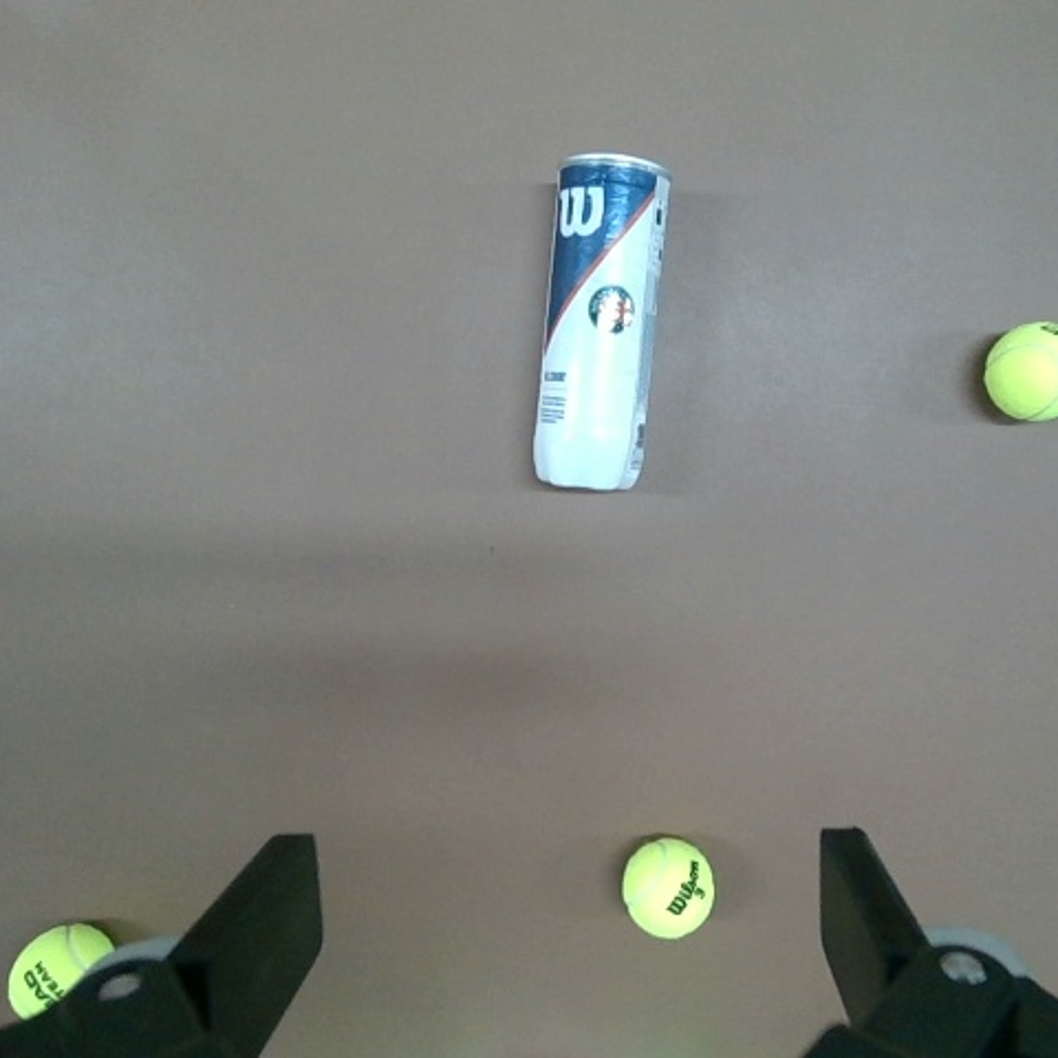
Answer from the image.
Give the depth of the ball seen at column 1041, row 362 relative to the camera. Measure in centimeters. I'd say 56.7 cm.
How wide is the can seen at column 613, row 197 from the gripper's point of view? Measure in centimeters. Somewhere near 6.9 cm.
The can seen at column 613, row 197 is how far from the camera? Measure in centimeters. I'd say 52.7 cm.
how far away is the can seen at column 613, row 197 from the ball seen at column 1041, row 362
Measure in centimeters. Approximately 30.3 cm.
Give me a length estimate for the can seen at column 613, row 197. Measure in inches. About 8.1 in, I think.
